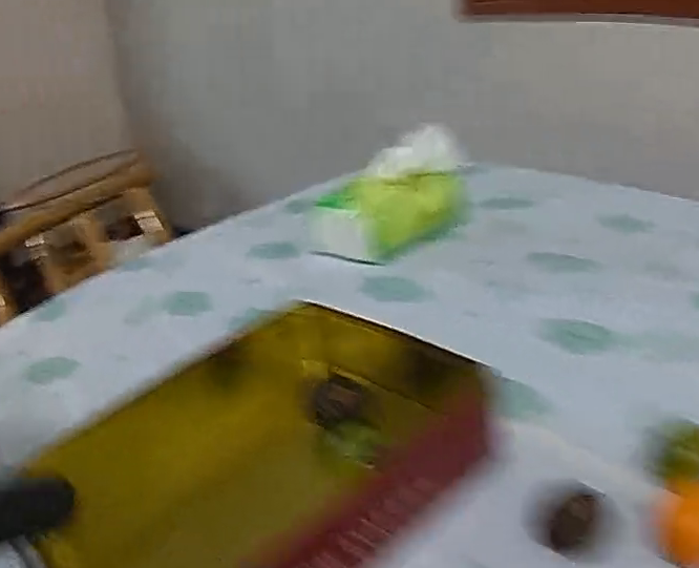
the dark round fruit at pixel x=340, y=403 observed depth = 37.2 centimeters.
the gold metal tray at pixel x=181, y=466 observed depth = 38.1 centimeters.
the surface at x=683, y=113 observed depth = 83.5 centimeters.
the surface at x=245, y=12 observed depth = 174.2 centimeters.
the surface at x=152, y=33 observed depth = 232.7 centimeters.
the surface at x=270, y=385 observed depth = 43.9 centimeters.
